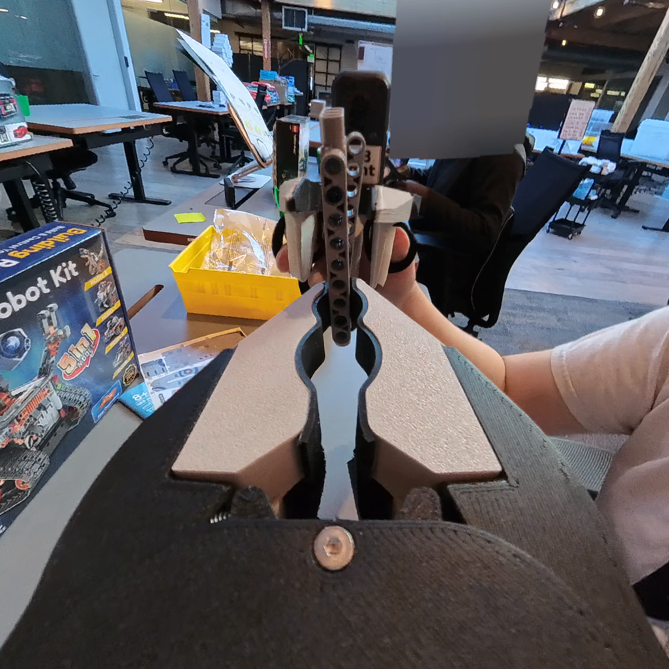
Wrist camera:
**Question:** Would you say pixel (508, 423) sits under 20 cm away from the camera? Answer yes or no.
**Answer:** yes

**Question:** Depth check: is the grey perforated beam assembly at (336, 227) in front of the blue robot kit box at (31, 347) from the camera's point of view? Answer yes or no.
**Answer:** yes

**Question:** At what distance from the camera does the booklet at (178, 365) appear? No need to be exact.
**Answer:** about 53 cm

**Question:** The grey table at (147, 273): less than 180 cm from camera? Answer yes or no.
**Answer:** yes

